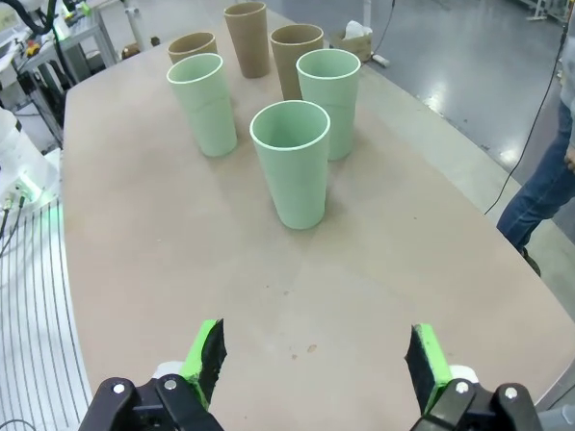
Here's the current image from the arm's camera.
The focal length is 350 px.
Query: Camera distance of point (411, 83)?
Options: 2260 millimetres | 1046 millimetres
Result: 2260 millimetres
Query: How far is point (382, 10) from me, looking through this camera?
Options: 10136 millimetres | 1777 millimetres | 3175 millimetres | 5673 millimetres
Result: 3175 millimetres
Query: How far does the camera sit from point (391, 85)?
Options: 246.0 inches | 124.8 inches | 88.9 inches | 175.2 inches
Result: 88.9 inches
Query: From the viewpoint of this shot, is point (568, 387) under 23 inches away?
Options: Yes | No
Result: No
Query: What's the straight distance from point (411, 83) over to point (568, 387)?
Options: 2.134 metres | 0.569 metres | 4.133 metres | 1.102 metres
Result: 2.134 metres
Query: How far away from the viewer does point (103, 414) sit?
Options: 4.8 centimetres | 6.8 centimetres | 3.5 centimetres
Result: 6.8 centimetres
